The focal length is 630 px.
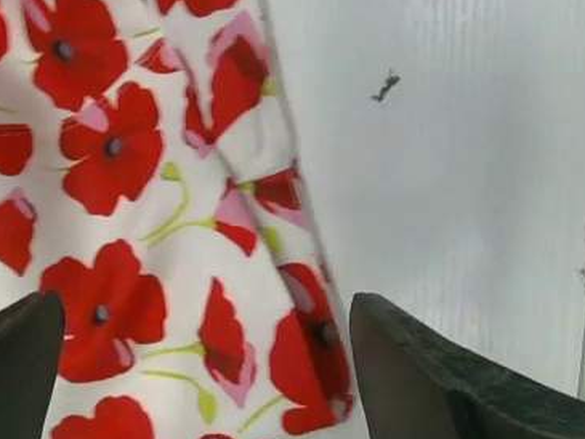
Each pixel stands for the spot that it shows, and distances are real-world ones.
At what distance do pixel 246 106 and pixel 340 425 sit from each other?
0.436 ft

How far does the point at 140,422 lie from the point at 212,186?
0.109m

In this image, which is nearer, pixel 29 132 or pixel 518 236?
pixel 518 236

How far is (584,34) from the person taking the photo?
207 millimetres

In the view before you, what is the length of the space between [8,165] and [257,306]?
0.122m

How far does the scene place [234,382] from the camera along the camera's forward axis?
0.253 meters

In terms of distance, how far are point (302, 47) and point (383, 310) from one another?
0.473ft

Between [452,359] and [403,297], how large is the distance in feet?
0.458

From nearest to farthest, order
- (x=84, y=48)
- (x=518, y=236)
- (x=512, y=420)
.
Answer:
(x=512, y=420), (x=518, y=236), (x=84, y=48)

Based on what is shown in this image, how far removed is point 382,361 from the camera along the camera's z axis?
121 mm

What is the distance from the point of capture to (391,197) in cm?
23.6

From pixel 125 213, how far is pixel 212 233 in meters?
0.040

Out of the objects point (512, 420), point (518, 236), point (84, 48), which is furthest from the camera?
point (84, 48)

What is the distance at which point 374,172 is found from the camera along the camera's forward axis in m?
0.238

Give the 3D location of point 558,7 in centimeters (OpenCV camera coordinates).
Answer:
(8.4, -6.7, 20.8)

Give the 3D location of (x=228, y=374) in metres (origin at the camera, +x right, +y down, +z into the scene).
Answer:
(-0.026, 0.063, 0.254)

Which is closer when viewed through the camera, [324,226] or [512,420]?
[512,420]

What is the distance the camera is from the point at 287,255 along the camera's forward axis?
0.818 ft

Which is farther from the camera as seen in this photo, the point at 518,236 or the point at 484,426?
the point at 518,236

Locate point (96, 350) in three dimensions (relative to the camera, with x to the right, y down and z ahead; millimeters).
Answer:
(-85, 57, 265)

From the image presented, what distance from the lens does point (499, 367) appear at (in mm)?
96

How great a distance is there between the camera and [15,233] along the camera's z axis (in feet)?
0.851

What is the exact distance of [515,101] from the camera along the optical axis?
0.216 meters
